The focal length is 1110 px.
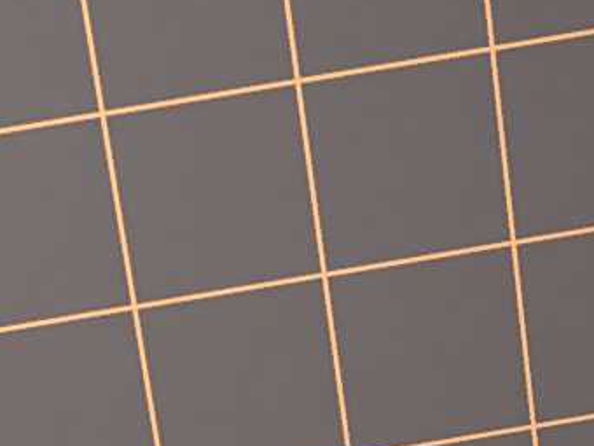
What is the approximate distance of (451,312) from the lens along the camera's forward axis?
0.867 feet

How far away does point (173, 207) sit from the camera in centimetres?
25.0

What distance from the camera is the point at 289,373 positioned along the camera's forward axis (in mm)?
259

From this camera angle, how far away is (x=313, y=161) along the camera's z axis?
10.04 inches
